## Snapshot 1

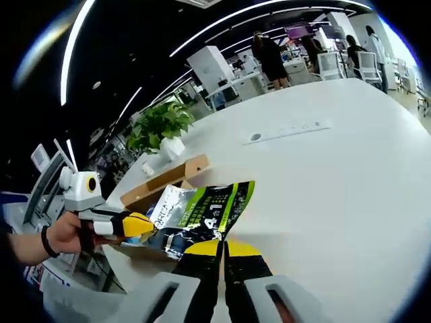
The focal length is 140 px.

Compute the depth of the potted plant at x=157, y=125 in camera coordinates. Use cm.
60.5 cm
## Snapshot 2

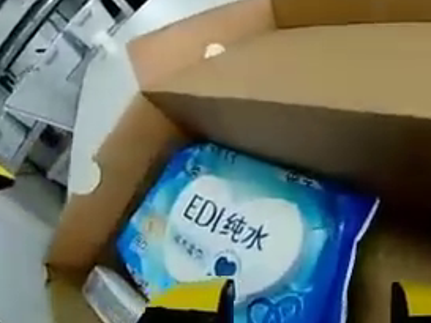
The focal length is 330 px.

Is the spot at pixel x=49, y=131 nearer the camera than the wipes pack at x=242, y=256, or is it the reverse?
the wipes pack at x=242, y=256
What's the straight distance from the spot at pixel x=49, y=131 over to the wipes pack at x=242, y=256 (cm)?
238.6 cm
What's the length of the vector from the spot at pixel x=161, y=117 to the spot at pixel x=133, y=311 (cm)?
14.2 cm
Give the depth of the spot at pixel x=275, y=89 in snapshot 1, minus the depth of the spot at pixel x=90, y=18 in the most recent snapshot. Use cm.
46.0 cm
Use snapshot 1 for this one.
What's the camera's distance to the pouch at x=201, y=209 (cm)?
17.1 cm
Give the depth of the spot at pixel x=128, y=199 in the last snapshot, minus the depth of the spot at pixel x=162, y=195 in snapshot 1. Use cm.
3.6 cm
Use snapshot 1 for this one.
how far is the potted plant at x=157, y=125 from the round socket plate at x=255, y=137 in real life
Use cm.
45.7 cm
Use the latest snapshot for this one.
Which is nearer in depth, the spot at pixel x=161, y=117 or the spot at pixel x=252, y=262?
the spot at pixel x=252, y=262
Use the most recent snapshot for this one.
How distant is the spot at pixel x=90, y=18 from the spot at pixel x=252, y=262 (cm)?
202.2 cm
